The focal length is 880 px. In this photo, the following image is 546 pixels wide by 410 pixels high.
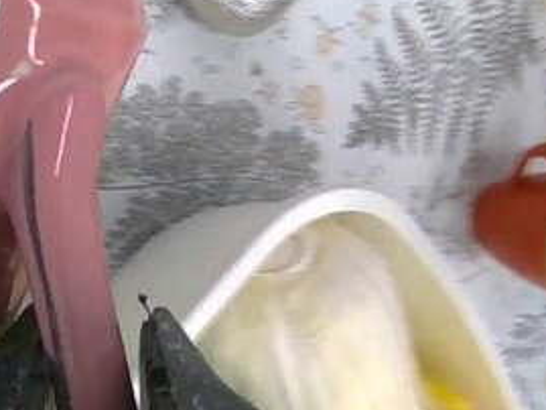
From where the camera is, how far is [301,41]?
39.7 centimetres

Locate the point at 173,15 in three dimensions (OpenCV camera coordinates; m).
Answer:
(-0.040, -0.075, 0.347)

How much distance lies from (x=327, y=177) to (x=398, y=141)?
51 millimetres

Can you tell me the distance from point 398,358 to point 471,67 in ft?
0.693

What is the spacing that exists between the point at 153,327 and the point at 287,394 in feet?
0.632

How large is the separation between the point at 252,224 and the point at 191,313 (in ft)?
0.136

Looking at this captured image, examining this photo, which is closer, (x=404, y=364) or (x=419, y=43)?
(x=404, y=364)

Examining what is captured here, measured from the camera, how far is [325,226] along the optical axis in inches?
12.48

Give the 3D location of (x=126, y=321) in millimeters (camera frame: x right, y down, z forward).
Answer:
(-51, 40, 298)

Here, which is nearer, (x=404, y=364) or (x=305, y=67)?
(x=404, y=364)

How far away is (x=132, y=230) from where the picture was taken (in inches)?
13.89

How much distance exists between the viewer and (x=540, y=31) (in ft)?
1.718

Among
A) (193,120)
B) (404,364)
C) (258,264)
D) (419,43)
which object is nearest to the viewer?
(258,264)

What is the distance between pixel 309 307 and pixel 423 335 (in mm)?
112

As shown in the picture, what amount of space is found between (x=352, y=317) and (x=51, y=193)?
210 mm

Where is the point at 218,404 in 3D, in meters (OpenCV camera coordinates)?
(-0.006, 0.022, 0.097)

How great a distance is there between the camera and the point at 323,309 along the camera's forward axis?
301 millimetres

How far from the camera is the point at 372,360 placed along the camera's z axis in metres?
0.317

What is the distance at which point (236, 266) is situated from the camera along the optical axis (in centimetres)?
28.3

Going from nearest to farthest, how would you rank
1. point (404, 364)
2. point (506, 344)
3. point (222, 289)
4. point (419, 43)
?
point (222, 289) → point (404, 364) → point (419, 43) → point (506, 344)

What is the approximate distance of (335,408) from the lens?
0.318m

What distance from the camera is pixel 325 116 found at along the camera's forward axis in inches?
16.44
